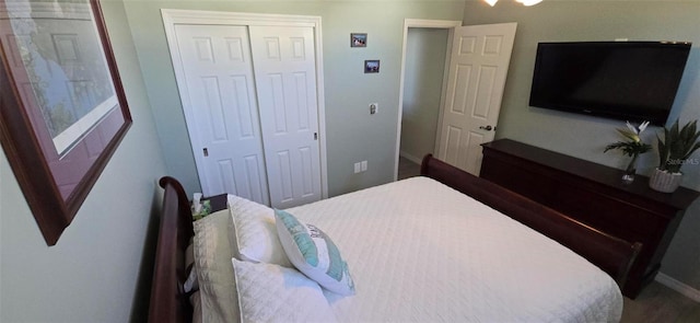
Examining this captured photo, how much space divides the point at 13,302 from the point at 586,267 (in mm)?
1941

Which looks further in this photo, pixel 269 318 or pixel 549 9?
pixel 549 9

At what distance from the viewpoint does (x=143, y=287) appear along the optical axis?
1.15 m

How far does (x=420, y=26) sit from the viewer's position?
3.13 metres

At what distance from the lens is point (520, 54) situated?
2891mm

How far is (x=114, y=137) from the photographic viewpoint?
1.08 meters

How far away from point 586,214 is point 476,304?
1.70m

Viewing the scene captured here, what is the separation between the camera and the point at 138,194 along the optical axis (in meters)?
1.29

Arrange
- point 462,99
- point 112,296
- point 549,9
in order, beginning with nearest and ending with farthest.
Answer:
point 112,296
point 549,9
point 462,99

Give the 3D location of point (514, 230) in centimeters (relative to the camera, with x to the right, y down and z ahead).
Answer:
(96, 40, 169)

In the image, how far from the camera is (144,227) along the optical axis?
131 cm

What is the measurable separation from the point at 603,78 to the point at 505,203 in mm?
1387

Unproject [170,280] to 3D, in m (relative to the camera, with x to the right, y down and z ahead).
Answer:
(-0.60, 0.40, 0.96)

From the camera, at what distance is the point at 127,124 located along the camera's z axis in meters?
1.35

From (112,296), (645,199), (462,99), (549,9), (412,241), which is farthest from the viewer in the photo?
(462,99)

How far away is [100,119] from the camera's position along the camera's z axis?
0.96 metres

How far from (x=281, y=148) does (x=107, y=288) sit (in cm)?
217

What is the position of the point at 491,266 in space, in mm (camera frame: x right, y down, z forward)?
(692, 513, 1420)

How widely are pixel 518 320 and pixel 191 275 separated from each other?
1364 millimetres

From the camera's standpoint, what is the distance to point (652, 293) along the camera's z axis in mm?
2156

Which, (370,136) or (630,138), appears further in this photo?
(370,136)

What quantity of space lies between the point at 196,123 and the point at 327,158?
1315mm
